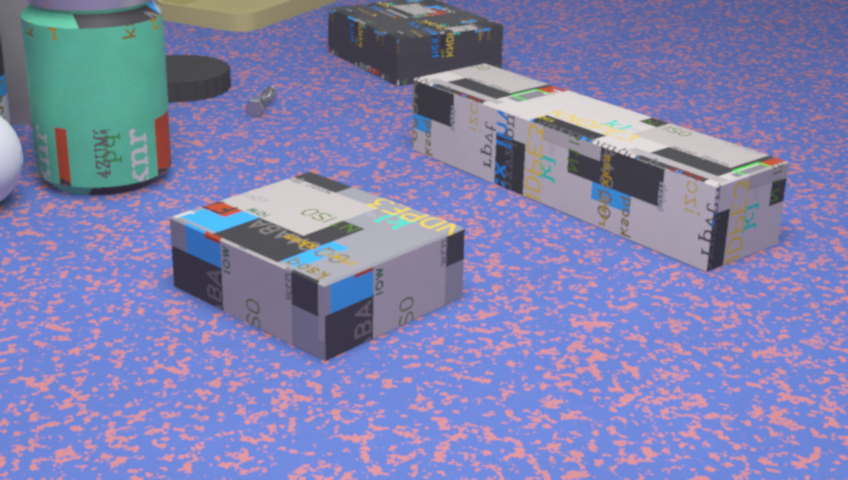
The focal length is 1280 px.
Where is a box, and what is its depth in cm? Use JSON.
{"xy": [318, 262], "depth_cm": 43.2}
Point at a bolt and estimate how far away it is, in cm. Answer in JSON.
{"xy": [260, 103], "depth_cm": 66.8}
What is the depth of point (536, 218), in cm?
55.0
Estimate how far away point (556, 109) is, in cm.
57.1
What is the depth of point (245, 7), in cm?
89.0
